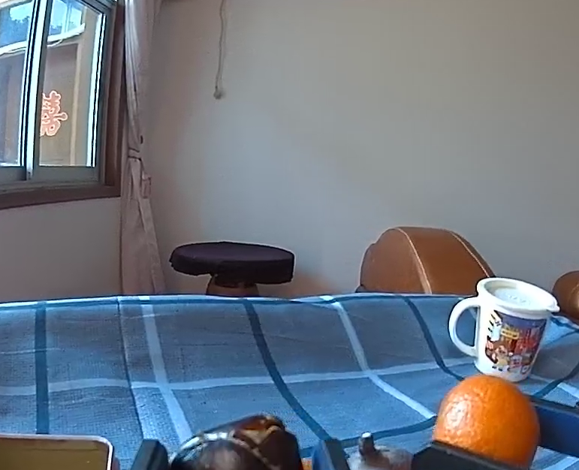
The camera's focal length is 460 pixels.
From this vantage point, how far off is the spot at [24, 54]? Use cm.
About 156.6cm.
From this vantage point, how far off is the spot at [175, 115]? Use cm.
About 256.5cm.
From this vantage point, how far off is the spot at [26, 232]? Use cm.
About 154.9cm.
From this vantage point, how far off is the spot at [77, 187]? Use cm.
About 192.4cm.
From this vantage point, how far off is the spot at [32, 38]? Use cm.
About 156.5cm.
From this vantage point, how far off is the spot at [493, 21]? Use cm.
About 237.3cm.
